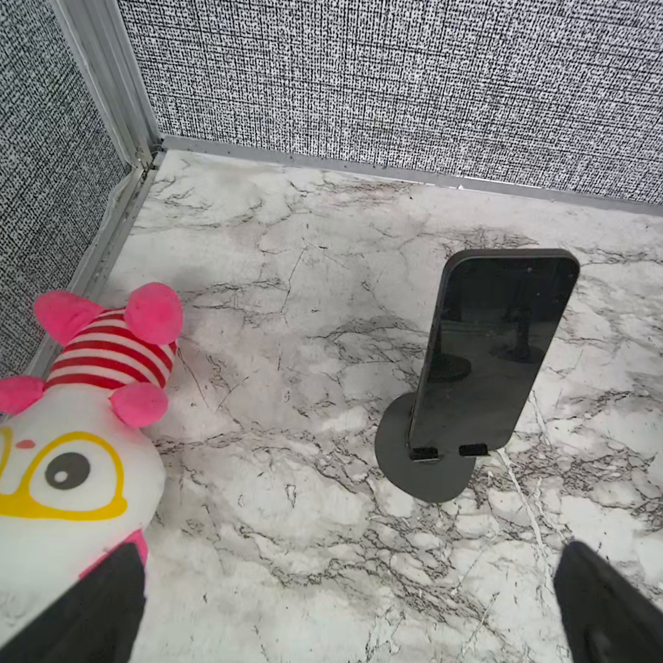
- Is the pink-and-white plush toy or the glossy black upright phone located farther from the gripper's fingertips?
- The pink-and-white plush toy.
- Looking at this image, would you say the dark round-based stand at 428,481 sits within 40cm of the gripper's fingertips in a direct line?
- Yes.
